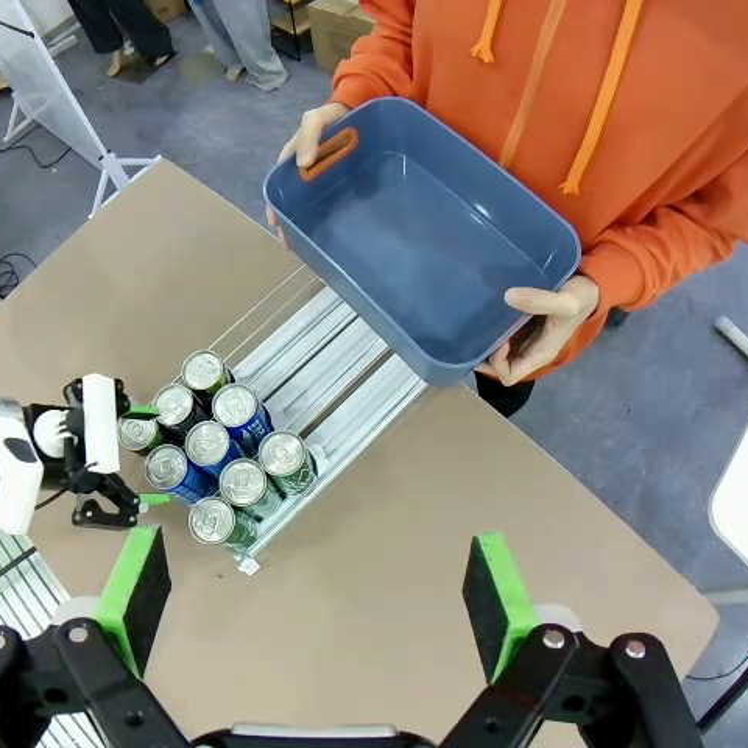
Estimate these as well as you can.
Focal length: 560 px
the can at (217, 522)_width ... 45 millimeters
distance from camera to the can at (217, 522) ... 578 millimeters
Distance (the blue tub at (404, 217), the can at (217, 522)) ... 396 millimeters
